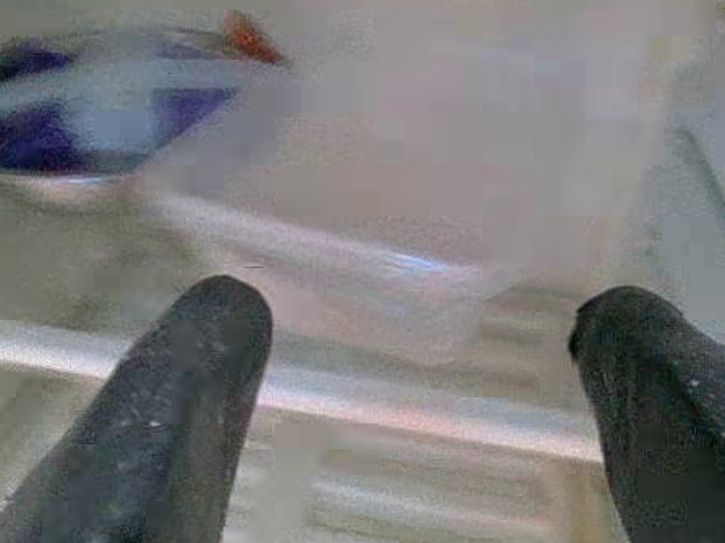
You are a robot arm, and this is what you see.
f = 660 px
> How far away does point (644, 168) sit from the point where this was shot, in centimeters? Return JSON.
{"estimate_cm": 37.3}
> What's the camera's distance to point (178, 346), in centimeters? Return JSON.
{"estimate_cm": 7.4}
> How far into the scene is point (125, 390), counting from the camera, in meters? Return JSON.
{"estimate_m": 0.066}
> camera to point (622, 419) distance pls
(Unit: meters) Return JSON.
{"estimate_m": 0.084}
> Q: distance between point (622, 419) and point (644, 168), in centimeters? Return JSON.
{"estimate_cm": 32.5}
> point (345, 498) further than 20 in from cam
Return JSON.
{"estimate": false}
